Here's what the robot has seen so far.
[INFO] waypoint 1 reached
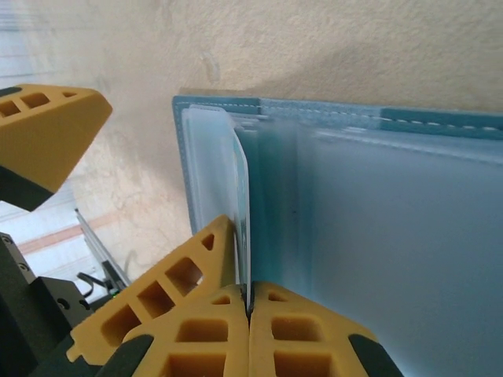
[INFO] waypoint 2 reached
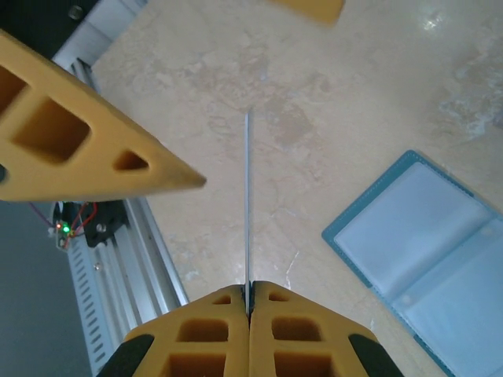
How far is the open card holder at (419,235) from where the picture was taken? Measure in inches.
9.2 inches
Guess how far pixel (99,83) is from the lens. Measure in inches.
21.8 inches
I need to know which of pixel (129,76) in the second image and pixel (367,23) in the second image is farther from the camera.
Pixel (129,76) in the second image
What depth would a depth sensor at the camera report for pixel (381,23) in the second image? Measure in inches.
12.3 inches
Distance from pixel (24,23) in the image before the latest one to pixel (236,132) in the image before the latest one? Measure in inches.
19.2 inches
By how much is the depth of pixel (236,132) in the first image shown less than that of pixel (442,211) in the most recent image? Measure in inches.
4.8 inches
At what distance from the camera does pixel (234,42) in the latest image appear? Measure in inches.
16.1 inches
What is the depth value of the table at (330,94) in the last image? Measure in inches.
12.5 inches
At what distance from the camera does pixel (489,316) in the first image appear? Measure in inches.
2.5 inches
